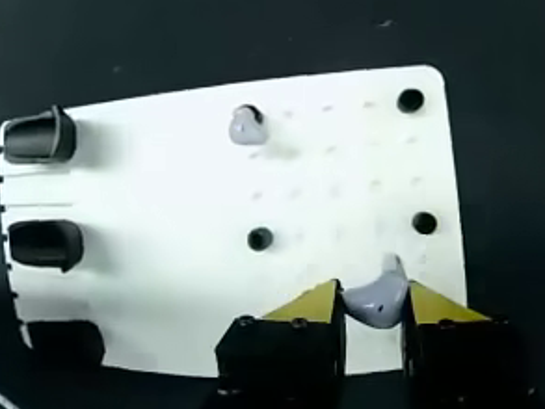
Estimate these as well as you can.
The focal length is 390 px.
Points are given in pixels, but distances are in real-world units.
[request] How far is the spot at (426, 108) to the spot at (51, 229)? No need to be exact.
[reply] approx. 0.21 metres
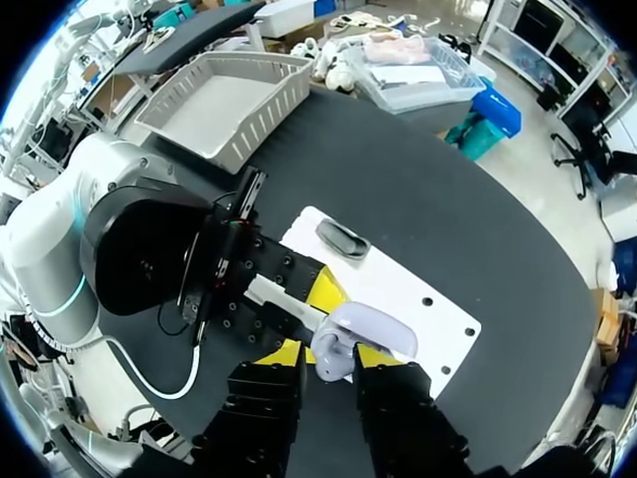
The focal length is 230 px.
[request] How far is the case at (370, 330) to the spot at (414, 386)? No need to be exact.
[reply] approx. 0.04 metres
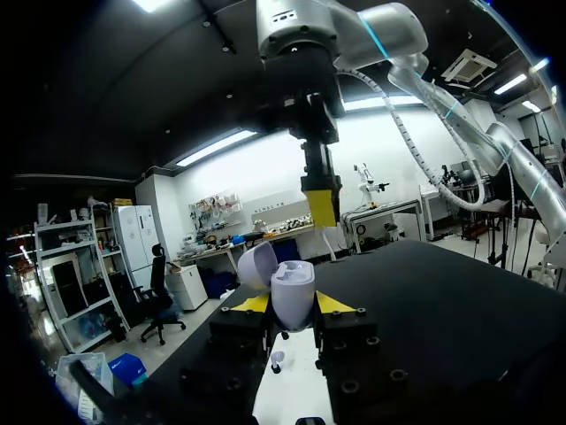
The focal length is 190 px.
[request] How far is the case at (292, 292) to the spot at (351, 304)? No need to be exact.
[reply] approx. 0.30 metres
